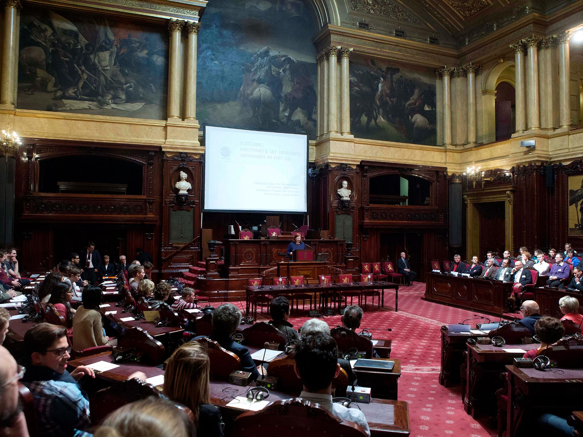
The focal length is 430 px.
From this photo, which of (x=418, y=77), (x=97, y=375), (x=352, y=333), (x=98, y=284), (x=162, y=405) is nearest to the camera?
(x=162, y=405)

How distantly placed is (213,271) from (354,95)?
909cm

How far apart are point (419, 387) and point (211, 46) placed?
45.7 ft

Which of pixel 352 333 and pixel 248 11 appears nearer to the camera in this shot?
pixel 352 333

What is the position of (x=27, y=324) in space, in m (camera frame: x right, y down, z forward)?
(-2.91, 1.17, 4.61)

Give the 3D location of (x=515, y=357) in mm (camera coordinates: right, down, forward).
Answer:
(2089, 1293, 4043)

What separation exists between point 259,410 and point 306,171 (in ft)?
45.2

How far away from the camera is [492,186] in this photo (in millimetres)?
15755

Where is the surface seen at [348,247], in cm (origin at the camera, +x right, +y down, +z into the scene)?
(203, 102, 1535)

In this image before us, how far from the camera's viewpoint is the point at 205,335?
173 inches

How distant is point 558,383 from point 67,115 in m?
13.9

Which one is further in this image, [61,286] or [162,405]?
[61,286]

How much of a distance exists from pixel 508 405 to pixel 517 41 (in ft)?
49.5

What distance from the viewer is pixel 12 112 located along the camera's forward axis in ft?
39.8

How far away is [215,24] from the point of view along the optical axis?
50.8 feet

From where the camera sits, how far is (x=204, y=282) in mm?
11486

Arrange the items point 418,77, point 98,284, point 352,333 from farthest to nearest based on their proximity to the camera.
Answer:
1. point 418,77
2. point 98,284
3. point 352,333

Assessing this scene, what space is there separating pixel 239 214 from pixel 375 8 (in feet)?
32.0

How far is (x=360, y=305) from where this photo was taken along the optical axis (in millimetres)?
10865

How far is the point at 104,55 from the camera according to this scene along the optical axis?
13.6 meters

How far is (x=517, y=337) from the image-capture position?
457cm

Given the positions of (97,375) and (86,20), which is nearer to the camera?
(97,375)

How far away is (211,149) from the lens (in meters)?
14.1
